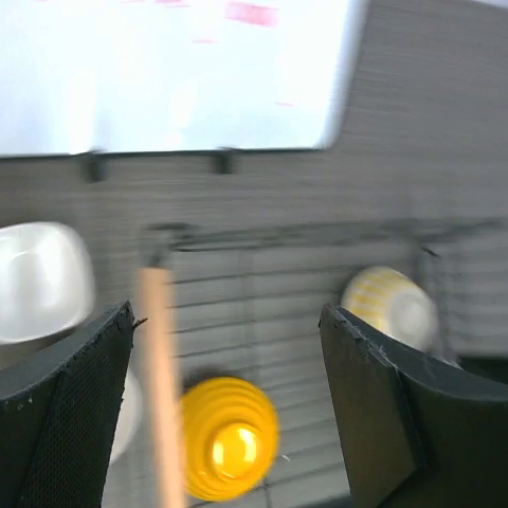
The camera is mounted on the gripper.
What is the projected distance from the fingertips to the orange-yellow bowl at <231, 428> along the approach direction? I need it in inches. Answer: Around 1.8 inches to go.
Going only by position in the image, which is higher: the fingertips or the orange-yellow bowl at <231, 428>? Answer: The fingertips are higher in the image.
